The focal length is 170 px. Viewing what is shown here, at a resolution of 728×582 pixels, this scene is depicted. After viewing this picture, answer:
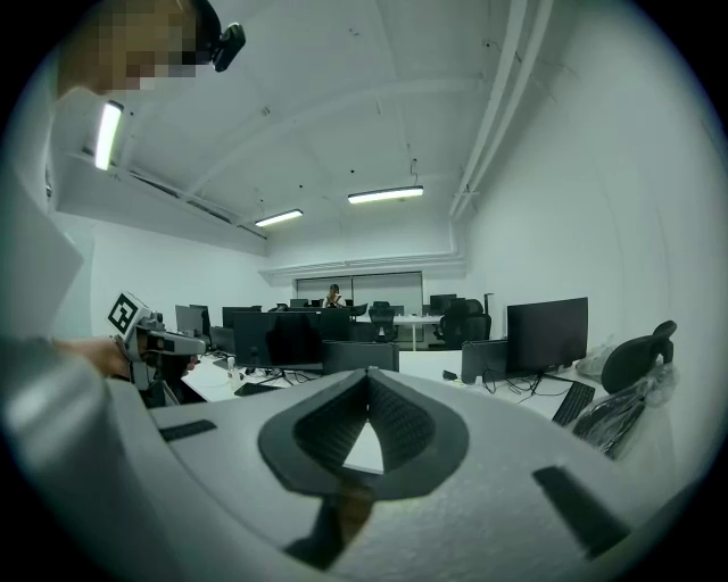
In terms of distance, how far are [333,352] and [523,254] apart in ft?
7.31

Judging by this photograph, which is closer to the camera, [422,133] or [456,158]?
[422,133]

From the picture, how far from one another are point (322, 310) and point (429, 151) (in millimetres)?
2774

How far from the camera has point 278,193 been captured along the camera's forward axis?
315.5 cm

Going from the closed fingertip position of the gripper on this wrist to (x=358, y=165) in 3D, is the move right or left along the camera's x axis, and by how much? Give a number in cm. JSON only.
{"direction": "left", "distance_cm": 10.2}

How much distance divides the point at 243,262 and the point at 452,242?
5.14 m

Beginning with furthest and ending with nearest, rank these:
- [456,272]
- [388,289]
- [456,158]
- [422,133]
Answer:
[388,289]
[456,272]
[456,158]
[422,133]

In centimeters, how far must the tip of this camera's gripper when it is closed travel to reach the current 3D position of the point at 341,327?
121.5

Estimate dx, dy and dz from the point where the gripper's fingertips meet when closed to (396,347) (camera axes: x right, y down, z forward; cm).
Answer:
(19.7, 31.8, 90.2)

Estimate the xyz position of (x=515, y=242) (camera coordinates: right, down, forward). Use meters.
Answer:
(1.845, -0.539, 1.677)

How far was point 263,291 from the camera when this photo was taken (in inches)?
184.83

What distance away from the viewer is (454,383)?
2.761 feet

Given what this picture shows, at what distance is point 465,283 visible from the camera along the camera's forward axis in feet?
11.78

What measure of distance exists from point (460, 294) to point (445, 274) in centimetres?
57.8

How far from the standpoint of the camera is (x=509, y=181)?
1.55 m

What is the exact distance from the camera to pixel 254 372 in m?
1.08

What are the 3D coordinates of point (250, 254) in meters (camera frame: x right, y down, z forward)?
(-3.285, -0.936, 4.364)

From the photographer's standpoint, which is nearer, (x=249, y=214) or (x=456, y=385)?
(x=456, y=385)

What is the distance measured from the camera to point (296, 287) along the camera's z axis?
4.97m

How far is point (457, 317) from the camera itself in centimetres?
159.0

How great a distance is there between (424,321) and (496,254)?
1747 mm

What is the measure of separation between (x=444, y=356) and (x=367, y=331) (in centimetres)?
82.2

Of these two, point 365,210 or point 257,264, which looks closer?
point 365,210

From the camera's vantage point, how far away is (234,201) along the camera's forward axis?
10.352 ft

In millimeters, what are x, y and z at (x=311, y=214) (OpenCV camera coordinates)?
(-1370, -1833, 4054)

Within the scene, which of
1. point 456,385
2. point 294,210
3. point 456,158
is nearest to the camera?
point 456,385

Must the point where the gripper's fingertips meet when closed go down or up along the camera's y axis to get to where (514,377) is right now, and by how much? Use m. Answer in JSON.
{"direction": "down", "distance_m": 0.493}
